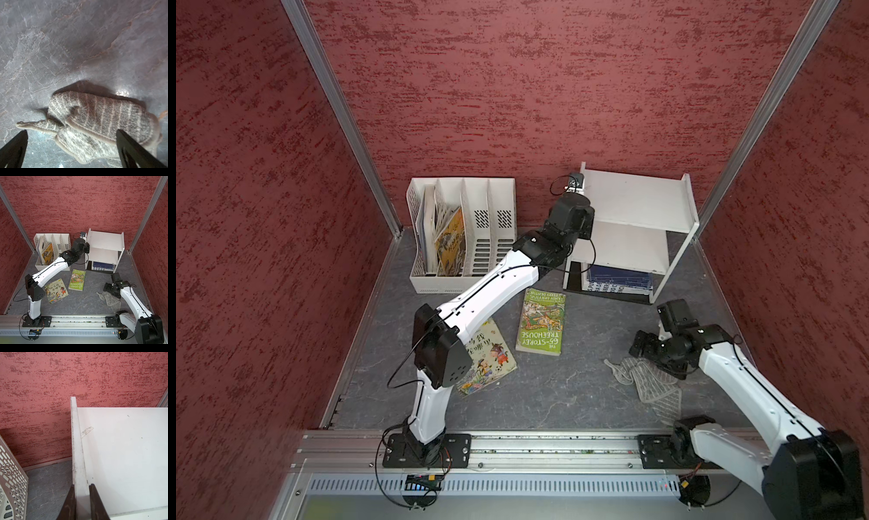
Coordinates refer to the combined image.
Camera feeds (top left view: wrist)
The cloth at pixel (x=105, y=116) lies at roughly 13 cm from the camera.
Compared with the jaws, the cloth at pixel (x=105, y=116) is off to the right.
